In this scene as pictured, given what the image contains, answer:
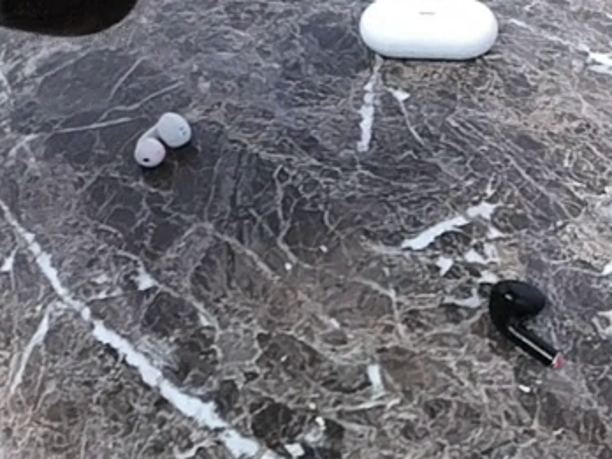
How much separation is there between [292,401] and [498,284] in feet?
0.242

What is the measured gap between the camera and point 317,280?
0.207m

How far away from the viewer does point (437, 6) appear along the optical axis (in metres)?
0.277

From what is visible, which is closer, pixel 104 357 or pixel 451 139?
pixel 104 357

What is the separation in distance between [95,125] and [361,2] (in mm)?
164

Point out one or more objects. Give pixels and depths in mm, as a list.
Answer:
- small rounded white earbud [166,134]: 261 mm
- stemmed glossy black earbud [519,313]: 177 mm

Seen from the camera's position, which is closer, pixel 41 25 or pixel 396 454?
pixel 41 25

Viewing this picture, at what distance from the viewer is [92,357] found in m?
0.201

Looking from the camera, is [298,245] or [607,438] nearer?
[607,438]

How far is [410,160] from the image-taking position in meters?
0.240

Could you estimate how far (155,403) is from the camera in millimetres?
185

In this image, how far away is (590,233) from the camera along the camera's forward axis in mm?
203

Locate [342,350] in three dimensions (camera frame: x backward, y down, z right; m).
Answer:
(-0.188, 0.038, 0.011)

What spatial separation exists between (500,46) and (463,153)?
8.7 centimetres

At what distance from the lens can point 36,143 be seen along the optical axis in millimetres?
295

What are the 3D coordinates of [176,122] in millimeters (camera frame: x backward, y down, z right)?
(-260, -48, -57)

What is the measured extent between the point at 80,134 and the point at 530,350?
235mm

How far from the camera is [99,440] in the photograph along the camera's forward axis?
17.9 centimetres
